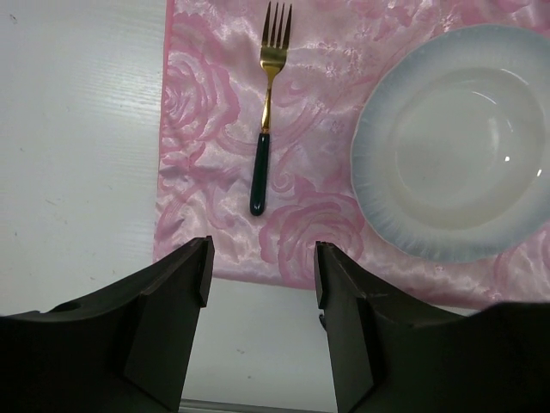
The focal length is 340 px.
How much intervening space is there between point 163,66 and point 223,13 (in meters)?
0.070

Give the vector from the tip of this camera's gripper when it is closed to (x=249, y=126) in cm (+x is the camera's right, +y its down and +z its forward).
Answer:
(-1.8, -9.5, 16.9)

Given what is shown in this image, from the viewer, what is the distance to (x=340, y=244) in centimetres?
35.1

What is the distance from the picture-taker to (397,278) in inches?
14.28

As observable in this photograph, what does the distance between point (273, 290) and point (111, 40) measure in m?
0.292

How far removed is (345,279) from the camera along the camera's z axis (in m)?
0.097

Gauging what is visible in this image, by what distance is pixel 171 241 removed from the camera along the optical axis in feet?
1.144

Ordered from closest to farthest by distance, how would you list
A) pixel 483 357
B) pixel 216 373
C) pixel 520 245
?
pixel 483 357
pixel 520 245
pixel 216 373

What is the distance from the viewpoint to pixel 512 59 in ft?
0.903

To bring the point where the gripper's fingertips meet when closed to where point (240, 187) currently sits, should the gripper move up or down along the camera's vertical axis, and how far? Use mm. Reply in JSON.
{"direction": "up", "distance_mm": 39}

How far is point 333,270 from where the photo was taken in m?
0.112

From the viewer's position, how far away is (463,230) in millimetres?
327

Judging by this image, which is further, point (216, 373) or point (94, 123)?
point (216, 373)

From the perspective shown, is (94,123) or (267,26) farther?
(94,123)

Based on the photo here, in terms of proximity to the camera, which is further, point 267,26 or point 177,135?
point 177,135

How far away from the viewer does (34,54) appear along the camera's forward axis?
0.990 feet

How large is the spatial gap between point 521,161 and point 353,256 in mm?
187

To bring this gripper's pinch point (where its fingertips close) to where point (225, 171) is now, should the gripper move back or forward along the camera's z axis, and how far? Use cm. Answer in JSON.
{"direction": "forward", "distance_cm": 18.2}

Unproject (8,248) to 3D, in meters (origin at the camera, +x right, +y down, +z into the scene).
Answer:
(-0.288, 0.042, 0.360)

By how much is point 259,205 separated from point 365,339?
0.888ft

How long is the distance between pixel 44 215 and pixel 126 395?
0.344 meters

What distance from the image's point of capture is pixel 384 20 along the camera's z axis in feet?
0.953

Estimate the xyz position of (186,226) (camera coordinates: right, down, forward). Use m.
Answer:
(-0.091, 0.017, 0.346)

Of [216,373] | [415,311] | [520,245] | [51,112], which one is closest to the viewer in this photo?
[415,311]

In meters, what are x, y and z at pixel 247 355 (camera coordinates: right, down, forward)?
(-0.034, 0.176, 0.407)

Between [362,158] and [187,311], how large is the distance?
0.726 feet

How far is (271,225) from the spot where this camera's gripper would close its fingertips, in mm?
199
